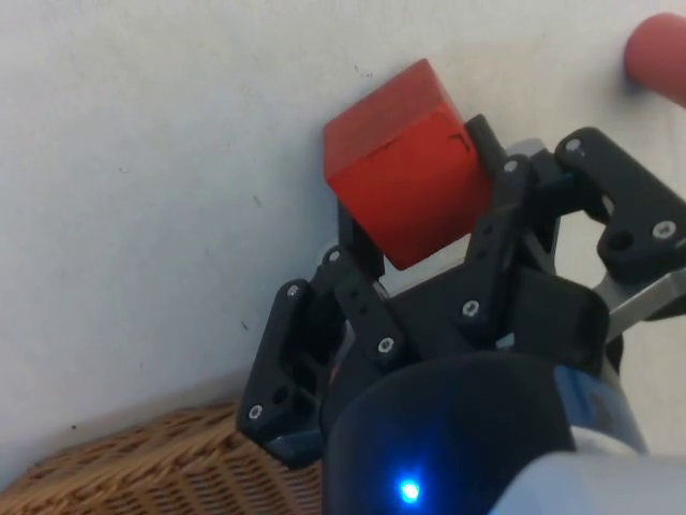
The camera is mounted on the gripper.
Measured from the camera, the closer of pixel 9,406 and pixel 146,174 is pixel 146,174.
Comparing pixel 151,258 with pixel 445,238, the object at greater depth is pixel 151,258.
